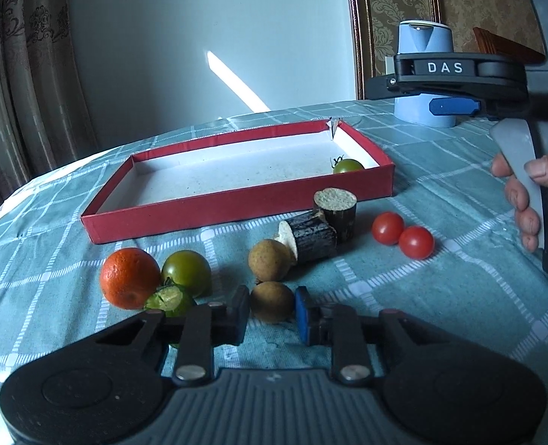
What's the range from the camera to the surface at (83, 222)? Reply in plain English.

Around 0.229 m.

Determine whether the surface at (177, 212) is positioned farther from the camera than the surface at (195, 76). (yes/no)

no

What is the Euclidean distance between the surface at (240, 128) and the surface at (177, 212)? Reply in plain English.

Looks like 0.354 m.

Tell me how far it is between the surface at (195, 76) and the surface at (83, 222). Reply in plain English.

Looks like 1.012 m.

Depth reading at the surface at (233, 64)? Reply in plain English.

The camera is 1.006 m from the surface at (233, 64).

